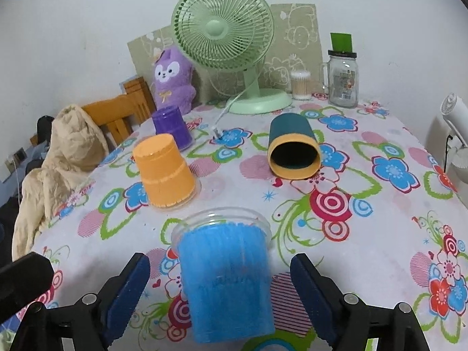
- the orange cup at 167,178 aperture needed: 5.8 cm.
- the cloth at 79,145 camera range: 60.9 cm.
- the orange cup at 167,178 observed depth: 23.6 cm.
